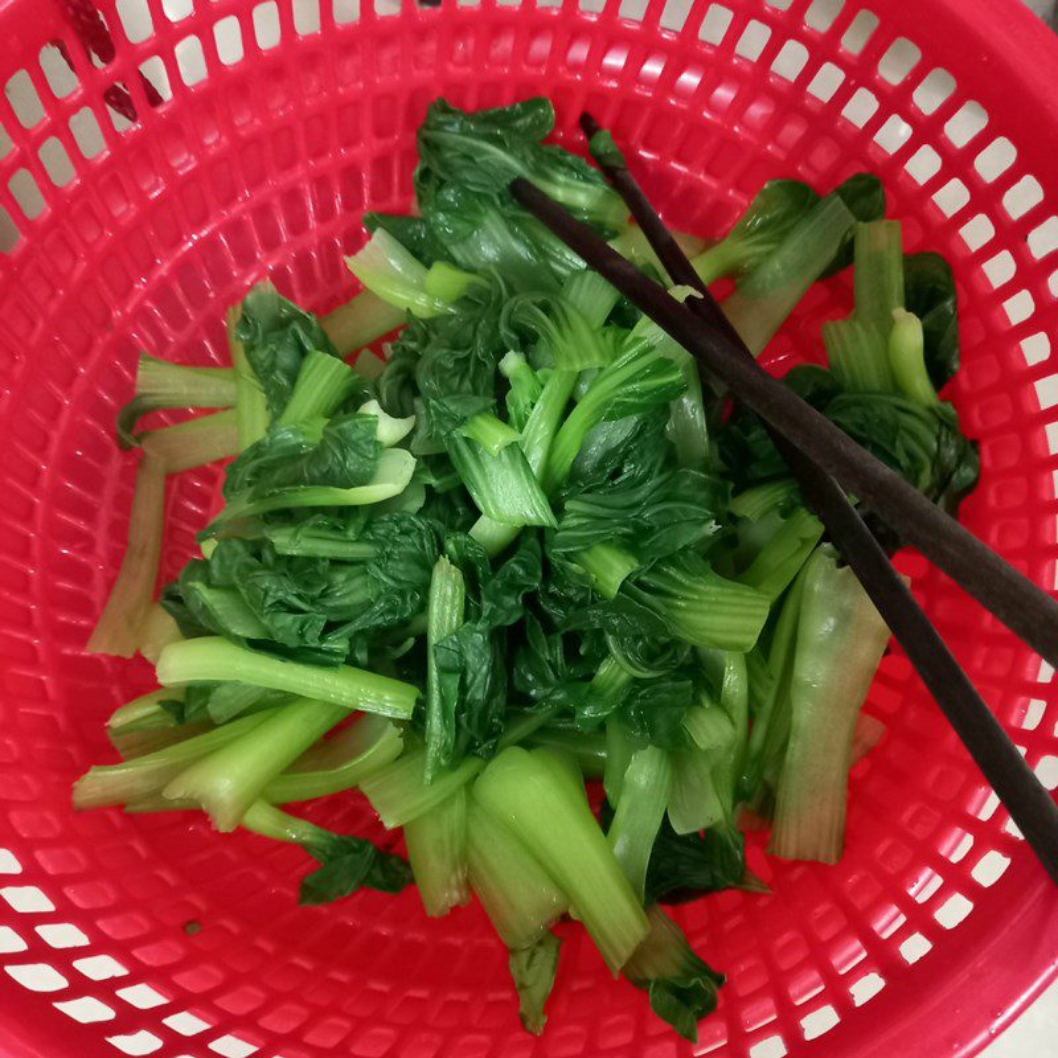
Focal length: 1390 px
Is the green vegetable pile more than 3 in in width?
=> Yes
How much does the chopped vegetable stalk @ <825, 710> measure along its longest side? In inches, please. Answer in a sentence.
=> The estimated length of the chopped vegetable stalk @ <825, 710> is 2.2 in.
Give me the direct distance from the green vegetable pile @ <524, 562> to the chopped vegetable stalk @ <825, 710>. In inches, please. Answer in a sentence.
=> The chopped vegetable stalk @ <825, 710> lies at a distance from the green vegetable pile @ <524, 562> of about 2.5 in.
